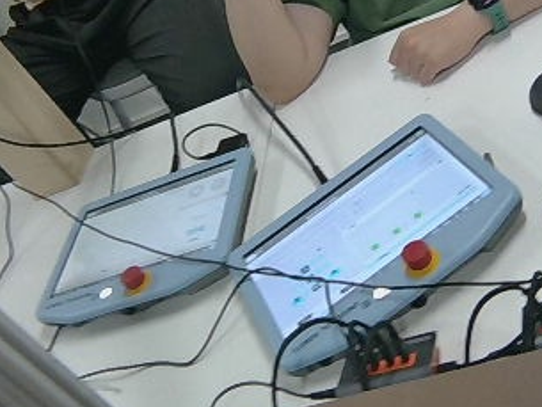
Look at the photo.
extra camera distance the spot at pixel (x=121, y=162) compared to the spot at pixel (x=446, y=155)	439 mm
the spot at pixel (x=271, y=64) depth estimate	1170 mm
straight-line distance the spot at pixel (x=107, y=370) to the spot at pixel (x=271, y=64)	468 mm
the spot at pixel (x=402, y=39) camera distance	1055 mm
